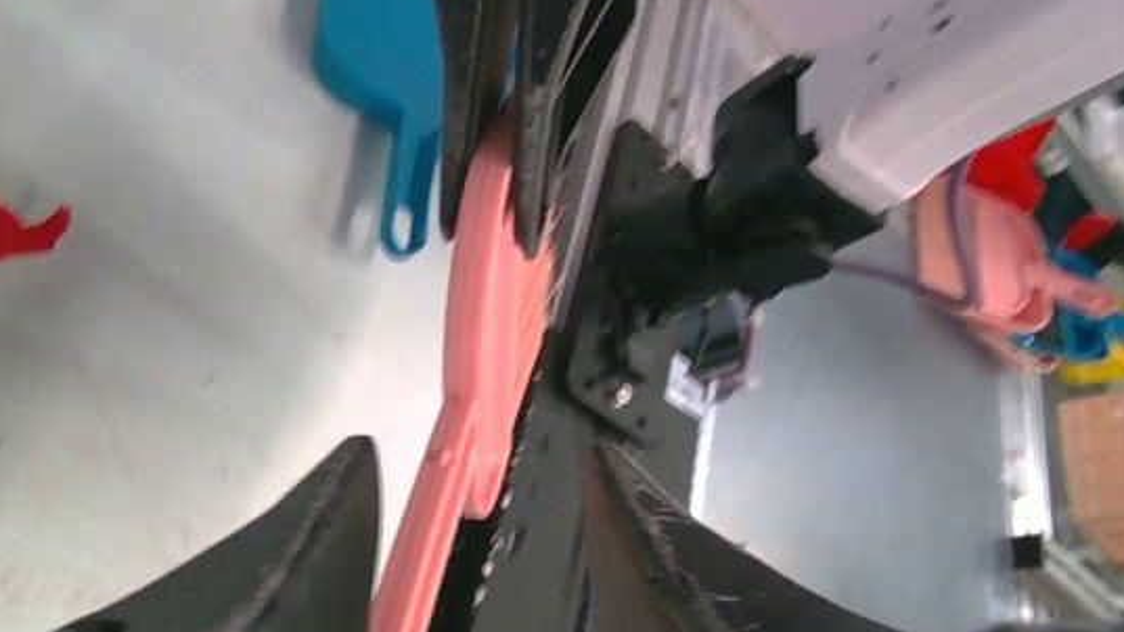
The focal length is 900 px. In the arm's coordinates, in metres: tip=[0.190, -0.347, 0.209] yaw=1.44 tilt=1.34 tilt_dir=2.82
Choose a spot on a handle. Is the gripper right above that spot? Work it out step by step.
Handle: at (411, 584)
Going straight down, the gripper lands at: (104, 593)
Offset right in the image ~ 0.009 m
Offset up in the image ~ -0.016 m
Image right, in the arm's axes = (cos(yaw), sin(yaw)) = (cos(1.44), sin(1.44)) = (0.130, 0.991)
Image up, in the arm's axes = (-sin(yaw), cos(yaw)) = (-0.991, 0.130)
Move = offset right * image right + offset up * image up = 0.009 * (0.130, 0.991) + (-0.016) * (-0.991, 0.130) = (0.017, 0.007) m
New position = tip + move = (0.190, -0.347) + (0.017, 0.007) = (0.207, -0.340) m
Length of the move = sqrt(0.017**2 + 0.007**2) = 0.018 m
Lined up (within 0.02 m)? 0.018 < 0.02, so yes
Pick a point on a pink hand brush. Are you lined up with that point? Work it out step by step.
Pink hand brush: at (497, 306)
Going straight down, the gripper lands at: (104, 593)
Offset right in the image ~ 0.030 m
Offset up in the image ~ 0.048 m
Image right, in the arm's axes = (cos(yaw), sin(yaw)) = (cos(1.44), sin(1.44)) = (0.130, 0.991)
Image up, in the arm's axes = (-sin(yaw), cos(yaw)) = (-0.991, 0.130)
Move = offset right * image right + offset up * image up = 0.030 * (0.130, 0.991) + 0.048 * (-0.991, 0.130) = (-0.044, 0.036) m
New position = tip + move = (0.190, -0.347) + (-0.044, 0.036) = (0.146, -0.311) m
Length of the move = sqrt((-0.044)**2 + 0.036**2) = 0.057 m
Lined up (within 0.02 m)? 0.057 >= 0.02, so no
